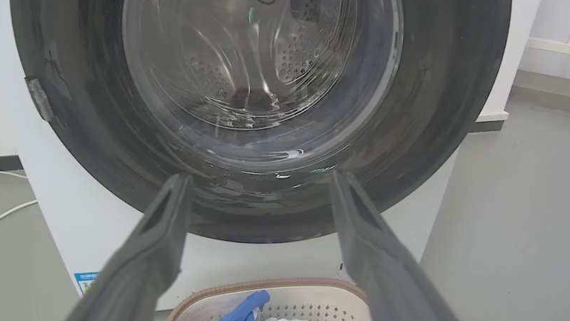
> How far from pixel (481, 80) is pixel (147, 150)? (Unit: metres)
Roughly 0.380 metres in a straight line.
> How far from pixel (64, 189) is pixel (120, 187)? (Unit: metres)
Roughly 0.099 metres in a straight line.
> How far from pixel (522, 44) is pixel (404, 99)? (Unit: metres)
Roughly 1.048 metres in a straight line.
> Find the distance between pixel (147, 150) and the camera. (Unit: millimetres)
408 millimetres.
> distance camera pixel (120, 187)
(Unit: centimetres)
Roughly 41.5 centimetres.
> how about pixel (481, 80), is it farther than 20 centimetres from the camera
yes
